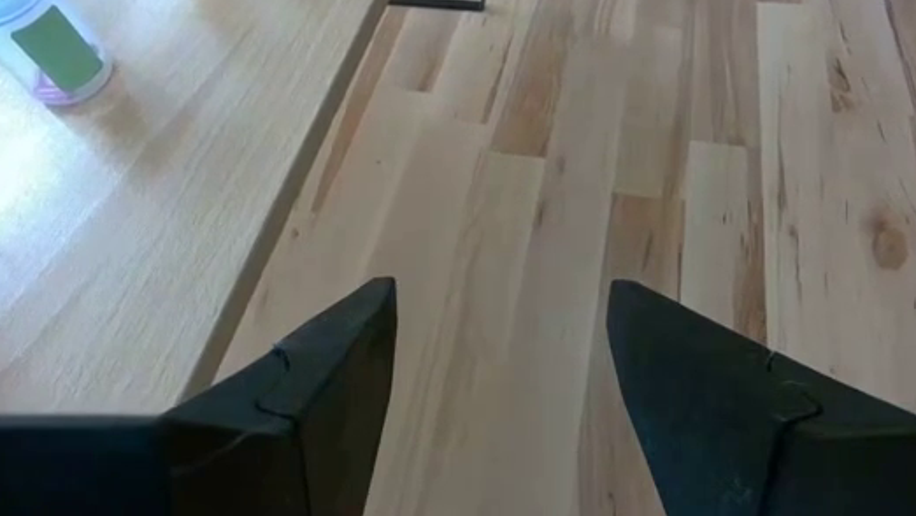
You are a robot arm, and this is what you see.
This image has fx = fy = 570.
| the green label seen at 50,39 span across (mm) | 19 |
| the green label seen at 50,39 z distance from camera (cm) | 20.7 |
